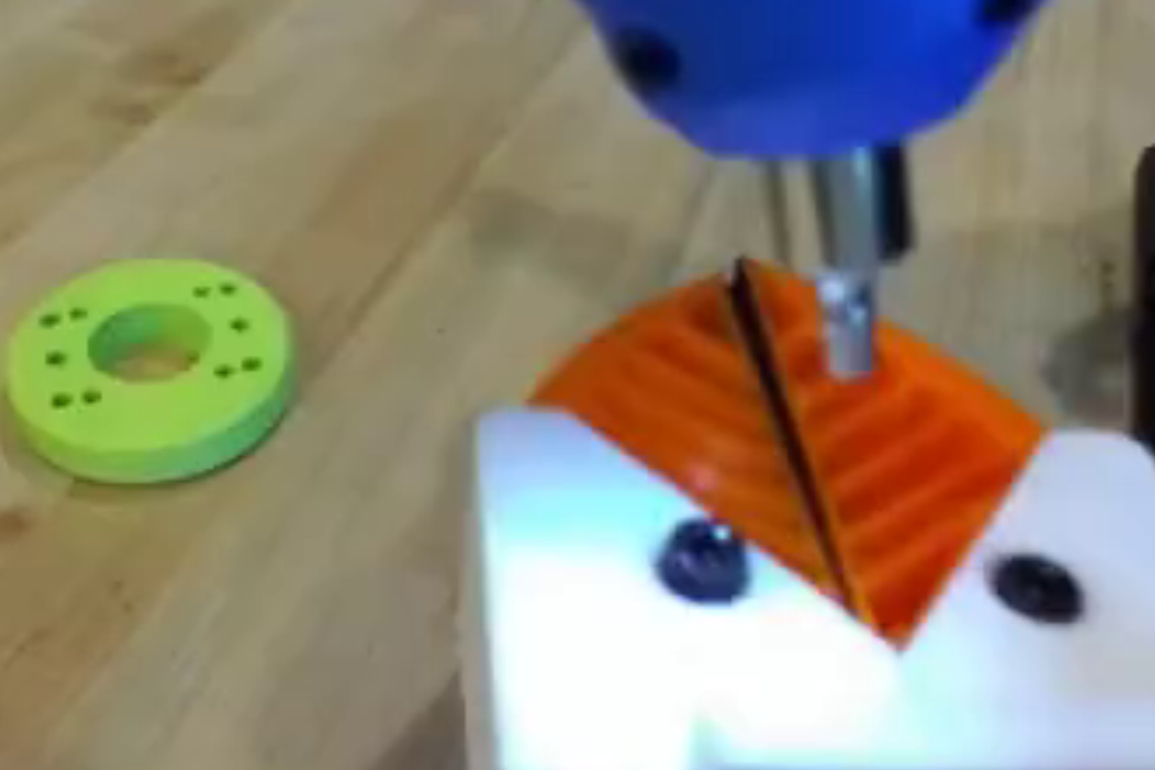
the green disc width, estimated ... 87 millimetres
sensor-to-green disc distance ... 415 millimetres
